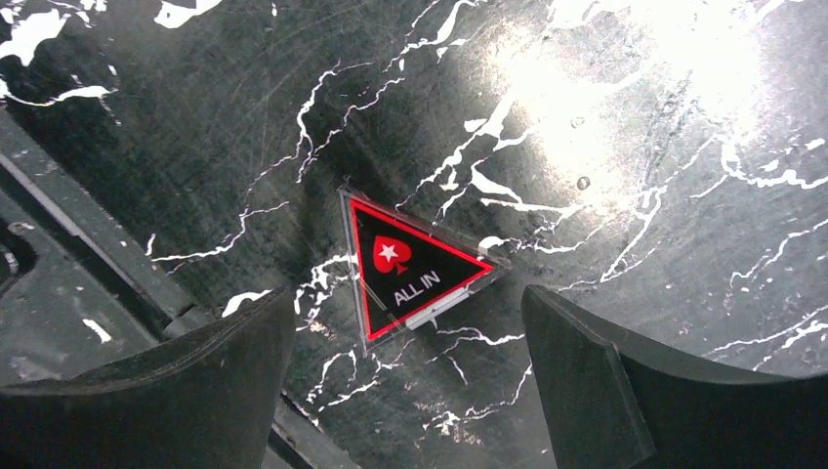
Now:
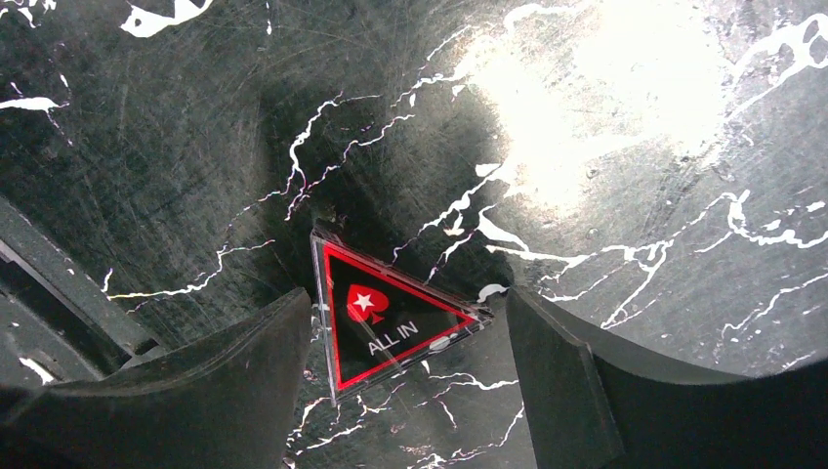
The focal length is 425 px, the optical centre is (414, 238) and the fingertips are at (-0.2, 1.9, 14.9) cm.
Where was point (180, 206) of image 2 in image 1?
[207, 174]
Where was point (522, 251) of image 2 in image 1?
[516, 203]
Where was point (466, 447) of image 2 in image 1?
[478, 405]
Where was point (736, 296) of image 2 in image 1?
[741, 242]
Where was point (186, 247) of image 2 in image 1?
[214, 212]
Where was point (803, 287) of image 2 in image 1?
[813, 231]
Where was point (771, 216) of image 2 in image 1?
[768, 156]
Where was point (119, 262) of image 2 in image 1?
[160, 227]
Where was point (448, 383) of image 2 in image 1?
[456, 338]
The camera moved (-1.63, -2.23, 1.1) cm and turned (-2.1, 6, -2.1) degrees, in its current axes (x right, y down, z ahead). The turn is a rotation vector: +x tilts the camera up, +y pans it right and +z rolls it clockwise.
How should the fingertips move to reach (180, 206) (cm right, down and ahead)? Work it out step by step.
Match in image 1: (207, 174)
Lens distortion: small
Corrected for the turn = (207, 174) rotated by (2.1, -6, 2.1) degrees = (150, 145)
Disparity in y = 145 - 206 = -61 px
Pixels from centre = 145 - 238 = -93 px
Depth = (focal length * move down - pixels from centre * move ahead) / disparity = (425 * (-2.23) - (-93) * 1.1) / (-61) = (-947.75 - (-102.3)) / (-61) = -845.45 / (-61) = 13.9 cm
Right of the camera = (x - centre x) * depth / focal length = (180 - 414) * 13.9 / 425 = -7.7 cm
Down from the camera = (y - centre y) * depth / focal length = (206 - 238) * 13.9 / 425 = -1.0 cm
From the fingertips = (right, down, depth) - fingertips = (-7.7, -1.0, 13.9) - (-0.2, 1.9, 14.9) = (-7.5, -2.9, -1.0) cm
Would the fingertips close on that exact spot? no
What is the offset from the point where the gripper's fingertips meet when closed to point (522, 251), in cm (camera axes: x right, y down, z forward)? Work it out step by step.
Match in image 1: (516, 203)
Lens distortion: small
Corrected for the turn = (516, 203) rotated by (2.1, -6, 2.1) degrees = (472, 191)
Disparity in y = 191 - 251 = -60 px
Pixels from centre = 191 - 238 = -47 px
Depth = (focal length * move down - pixels from centre * move ahead) / disparity = (425 * (-2.23) - (-47) * 1.1) / (-60) = (-947.75 - (-51.7)) / (-60) = -896.05 / (-60) = 14.9 cm
Right of the camera = (x - centre x) * depth / focal length = (522 - 414) * 14.9 / 425 = 3.8 cm
Down from the camera = (y - centre y) * depth / focal length = (251 - 238) * 14.9 / 425 = 0.5 cm
From the fingertips = (right, down, depth) - fingertips = (3.8, 0.5, 14.9) - (-0.2, 1.9, 14.9) = (4.0, -1.4, 0.0) cm
Would the fingertips close on that exact spot? maybe
